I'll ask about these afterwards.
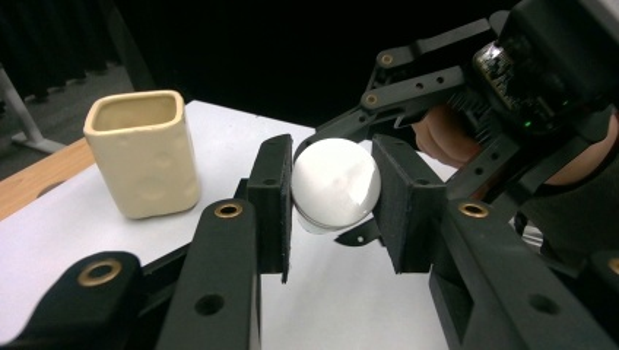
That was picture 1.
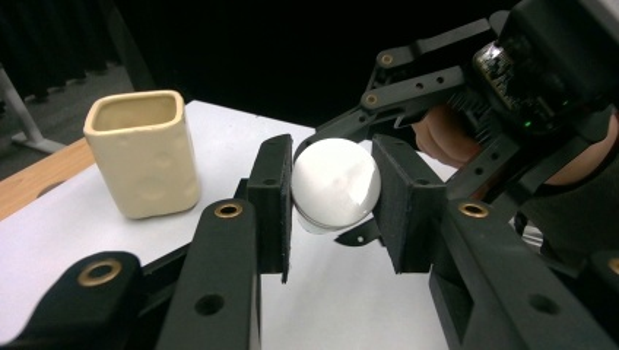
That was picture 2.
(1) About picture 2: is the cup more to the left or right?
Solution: left
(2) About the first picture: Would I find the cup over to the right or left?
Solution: left
